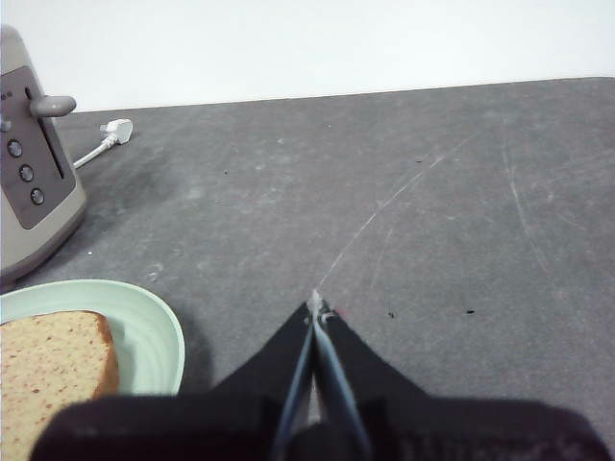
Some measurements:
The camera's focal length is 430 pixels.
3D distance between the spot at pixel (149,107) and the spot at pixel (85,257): 480 mm
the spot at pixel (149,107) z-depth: 788 mm
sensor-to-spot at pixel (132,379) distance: 266 mm
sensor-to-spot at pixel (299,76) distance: 747 mm
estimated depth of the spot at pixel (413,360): 265 mm
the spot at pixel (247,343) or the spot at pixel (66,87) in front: the spot at pixel (247,343)
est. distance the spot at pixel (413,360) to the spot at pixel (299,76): 598 mm
